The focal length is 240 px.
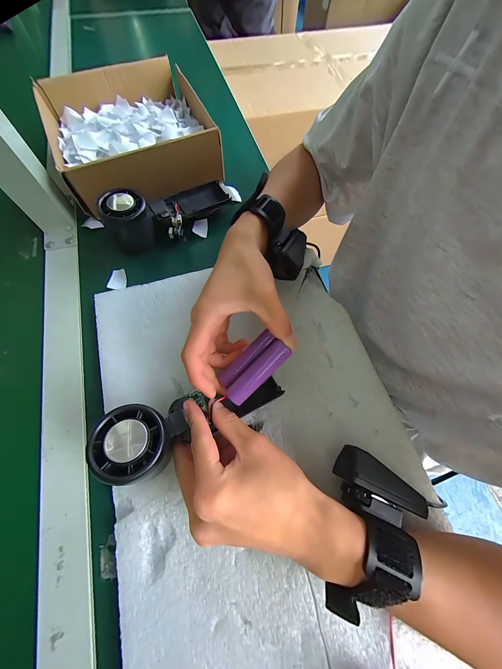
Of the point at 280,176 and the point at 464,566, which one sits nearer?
the point at 464,566

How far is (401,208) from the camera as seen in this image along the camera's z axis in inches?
8.61

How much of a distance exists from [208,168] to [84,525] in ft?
1.438

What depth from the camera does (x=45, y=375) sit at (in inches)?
10.10

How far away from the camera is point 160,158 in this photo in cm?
30.7

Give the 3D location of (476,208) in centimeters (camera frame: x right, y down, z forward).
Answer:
(15.0, -8.4, 16.2)

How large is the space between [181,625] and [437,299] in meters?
0.321

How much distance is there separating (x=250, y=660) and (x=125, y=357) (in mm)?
266

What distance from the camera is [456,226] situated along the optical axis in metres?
0.175

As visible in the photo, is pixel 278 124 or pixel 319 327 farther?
pixel 278 124

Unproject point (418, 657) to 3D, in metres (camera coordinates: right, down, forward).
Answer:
(0.125, 0.241, 0.182)

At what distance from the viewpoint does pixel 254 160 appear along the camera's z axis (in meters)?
0.395

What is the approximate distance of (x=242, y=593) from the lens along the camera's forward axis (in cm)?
19.3

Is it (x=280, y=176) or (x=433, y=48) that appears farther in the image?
(x=280, y=176)

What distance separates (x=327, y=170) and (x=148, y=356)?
30.2cm

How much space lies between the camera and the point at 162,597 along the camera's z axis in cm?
18.9

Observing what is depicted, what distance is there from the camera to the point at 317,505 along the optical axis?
16.6 centimetres

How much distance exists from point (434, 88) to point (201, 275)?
255 millimetres

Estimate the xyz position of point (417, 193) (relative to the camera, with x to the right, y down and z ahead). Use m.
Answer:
(0.137, -0.117, 0.201)

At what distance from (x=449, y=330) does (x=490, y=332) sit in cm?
2.3

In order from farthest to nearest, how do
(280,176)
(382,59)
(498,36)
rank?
(280,176)
(382,59)
(498,36)

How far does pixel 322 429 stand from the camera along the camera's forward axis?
242 mm

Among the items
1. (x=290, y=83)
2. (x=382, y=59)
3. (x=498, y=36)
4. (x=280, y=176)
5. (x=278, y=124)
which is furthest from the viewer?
(x=290, y=83)
